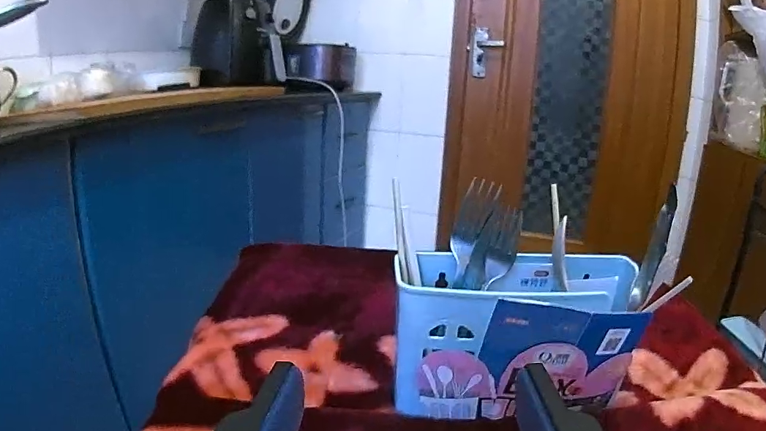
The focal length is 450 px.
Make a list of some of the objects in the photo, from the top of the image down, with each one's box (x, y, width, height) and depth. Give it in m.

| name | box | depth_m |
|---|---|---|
| blue wall cabinet | [249, 106, 74, 138] | 1.091 |
| blue wall cabinet | [74, 111, 176, 320] | 0.713 |
| metal fork | [449, 179, 52, 99] | 0.319 |
| metal fork | [454, 206, 67, 85] | 0.328 |
| blue plastic cutlery basket | [394, 252, 244, 164] | 0.292 |

